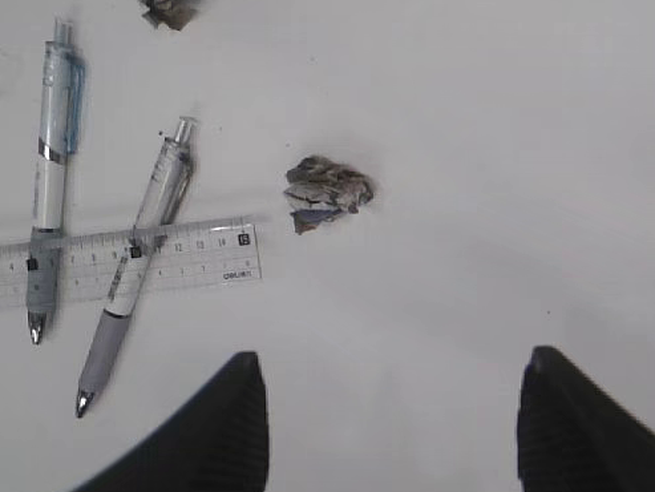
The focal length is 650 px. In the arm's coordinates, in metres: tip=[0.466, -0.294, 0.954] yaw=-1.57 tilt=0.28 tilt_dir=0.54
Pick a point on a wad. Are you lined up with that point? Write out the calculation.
Wad: pixel (327, 192)
Spot straight below the gripper: (437, 218)
Gap right in the picture: about -0.046 m
Gap up in the picture: about 0.013 m
Picture right, in the arm's axes = (cos(yaw), sin(yaw)) = (cos(-1.57), sin(-1.57)) = (0.001, -1.000)
Picture up, in the arm's axes = (-sin(yaw), cos(yaw)) = (1.000, 0.001)
Move = gap right * picture right + gap up * picture up = -0.046 * (0.001, -1.000) + 0.013 * (1.000, 0.001) = (0.013, 0.046) m
New position = tip + move = (0.466, -0.294) + (0.013, 0.046) = (0.479, -0.248) m
Distance to move = sqrt(0.013^2 + 0.046^2) = 0.048 m
Lined up (within 0.02 m)? 0.048 >= 0.02, so no
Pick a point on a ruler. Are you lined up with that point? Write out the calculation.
Ruler: pixel (207, 255)
Spot straight below the gripper: (437, 218)
Gap right in the picture: about -0.102 m
Gap up in the picture: about -0.017 m
Picture right, in the arm's axes = (cos(yaw), sin(yaw)) = (cos(-1.57), sin(-1.57)) = (0.001, -1.000)
Picture up, in the arm's axes = (-sin(yaw), cos(yaw)) = (1.000, 0.001)
Move = gap right * picture right + gap up * picture up = -0.102 * (0.001, -1.000) + (-0.017) * (1.000, 0.001) = (-0.017, 0.102) m
New position = tip + move = (0.466, -0.294) + (-0.017, 0.102) = (0.449, -0.192) m
Distance to move = sqrt((-0.017)^2 + 0.102^2) = 0.103 m
Lined up (within 0.02 m)? 0.103 >= 0.02, so no
